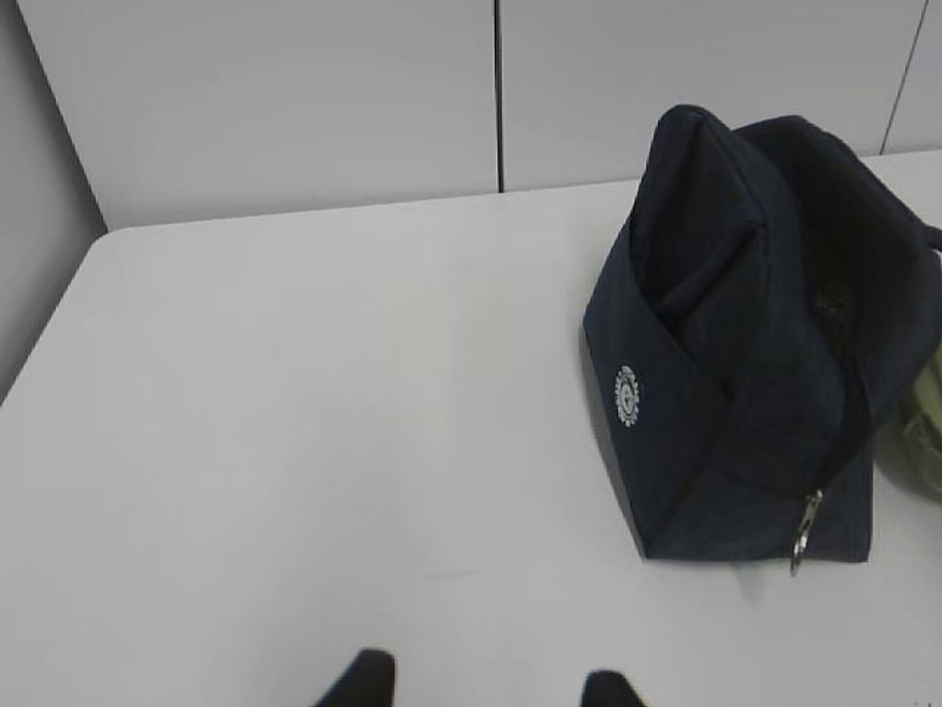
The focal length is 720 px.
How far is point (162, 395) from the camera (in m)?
0.503
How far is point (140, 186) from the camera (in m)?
0.662
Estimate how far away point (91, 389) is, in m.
0.510
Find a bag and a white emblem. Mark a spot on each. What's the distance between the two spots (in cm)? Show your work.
Bag: pixel (763, 320), depth ≈ 31.5 cm
White emblem: pixel (626, 383), depth ≈ 42.4 cm
Offset across the image ≈ 5.0 cm
Depth offset = 42.4 - 31.5 = 10.9 cm
Total distance = √(offset across the image² + depth offset²) = √(5.0² + 10.9²) = 12.0 cm
